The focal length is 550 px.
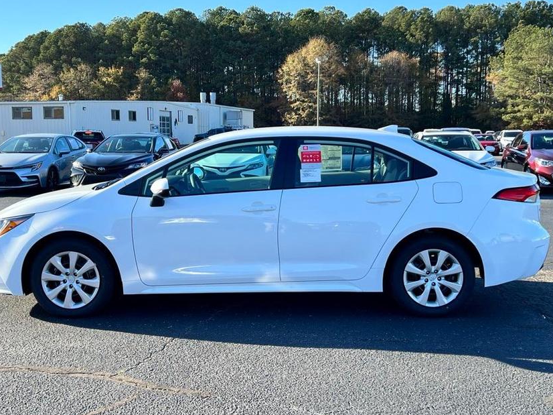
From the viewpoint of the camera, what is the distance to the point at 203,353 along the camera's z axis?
399 cm

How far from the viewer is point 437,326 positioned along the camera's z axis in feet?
14.9

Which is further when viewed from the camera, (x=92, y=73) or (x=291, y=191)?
(x=92, y=73)

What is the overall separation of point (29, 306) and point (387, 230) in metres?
3.30

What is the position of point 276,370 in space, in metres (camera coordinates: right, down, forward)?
(0.00, 1.11, 3.73)

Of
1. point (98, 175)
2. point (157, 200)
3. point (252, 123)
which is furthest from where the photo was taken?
point (252, 123)

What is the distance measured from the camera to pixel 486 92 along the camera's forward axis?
7716cm

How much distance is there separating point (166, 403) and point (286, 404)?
722 millimetres

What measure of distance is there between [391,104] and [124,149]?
6752 centimetres

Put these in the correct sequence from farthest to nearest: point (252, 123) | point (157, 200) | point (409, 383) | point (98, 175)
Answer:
point (252, 123)
point (98, 175)
point (157, 200)
point (409, 383)

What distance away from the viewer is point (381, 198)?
457cm

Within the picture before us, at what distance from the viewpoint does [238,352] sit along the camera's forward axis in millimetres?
4005

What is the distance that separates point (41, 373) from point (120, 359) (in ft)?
1.71

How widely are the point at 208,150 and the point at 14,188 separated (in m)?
11.2

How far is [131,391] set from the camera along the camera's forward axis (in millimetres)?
3412

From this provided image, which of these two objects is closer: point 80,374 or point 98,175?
point 80,374

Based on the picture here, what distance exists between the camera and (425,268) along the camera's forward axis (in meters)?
4.65

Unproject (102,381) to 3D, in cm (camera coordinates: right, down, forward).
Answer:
(-114, 113, 354)

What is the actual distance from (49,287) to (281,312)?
201 cm

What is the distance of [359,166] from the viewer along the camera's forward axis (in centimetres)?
470

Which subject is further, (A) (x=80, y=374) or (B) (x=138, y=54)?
(B) (x=138, y=54)

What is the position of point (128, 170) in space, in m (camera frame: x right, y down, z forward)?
(-3.43, -0.85, 12.57)

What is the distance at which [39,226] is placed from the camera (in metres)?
4.51
